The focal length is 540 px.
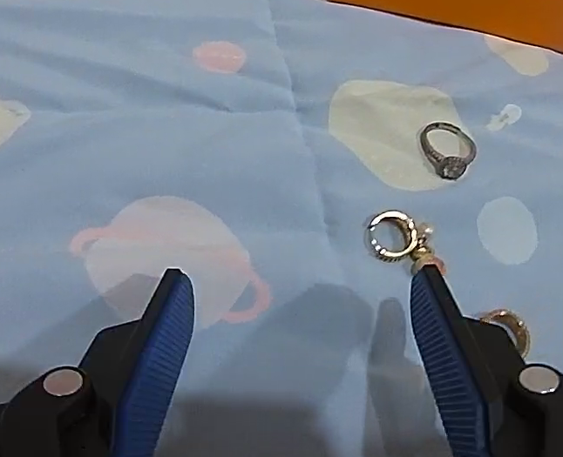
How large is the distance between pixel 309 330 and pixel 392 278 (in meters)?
0.030

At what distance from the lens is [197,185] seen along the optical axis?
155 millimetres

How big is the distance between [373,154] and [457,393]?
0.101 metres

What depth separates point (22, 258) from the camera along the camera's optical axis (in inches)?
5.15

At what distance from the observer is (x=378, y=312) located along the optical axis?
5.71 inches

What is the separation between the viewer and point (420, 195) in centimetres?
16.9

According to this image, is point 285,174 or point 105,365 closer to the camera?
point 105,365

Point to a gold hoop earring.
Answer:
(509, 326)

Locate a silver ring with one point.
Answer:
(445, 150)

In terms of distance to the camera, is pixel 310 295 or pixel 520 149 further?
pixel 520 149

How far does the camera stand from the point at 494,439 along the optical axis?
7.3 cm

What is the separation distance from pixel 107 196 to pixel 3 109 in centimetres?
4.9

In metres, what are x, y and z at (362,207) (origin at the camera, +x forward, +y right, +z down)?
(0.162, 0.025, -0.006)

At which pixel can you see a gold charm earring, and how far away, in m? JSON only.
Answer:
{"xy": [400, 239], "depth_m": 0.158}

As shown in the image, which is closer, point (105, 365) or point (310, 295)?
point (105, 365)

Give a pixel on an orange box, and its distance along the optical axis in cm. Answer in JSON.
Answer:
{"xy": [483, 9], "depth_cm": 21.5}

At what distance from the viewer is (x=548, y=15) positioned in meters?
0.216

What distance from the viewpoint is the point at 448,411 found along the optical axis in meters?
0.093

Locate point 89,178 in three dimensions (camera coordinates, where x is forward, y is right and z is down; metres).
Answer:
(0.148, -0.055, -0.013)

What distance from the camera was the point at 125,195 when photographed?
148 millimetres

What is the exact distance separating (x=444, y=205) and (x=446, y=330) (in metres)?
0.078
